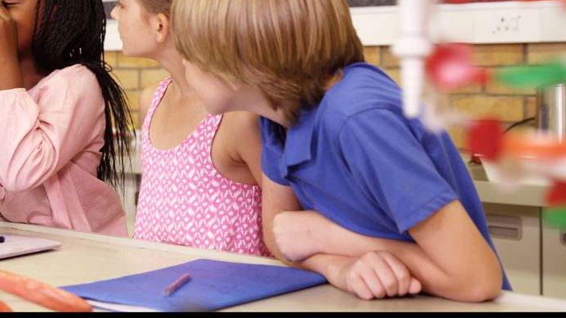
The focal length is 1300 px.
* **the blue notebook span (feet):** 0.9
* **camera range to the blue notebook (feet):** 4.7
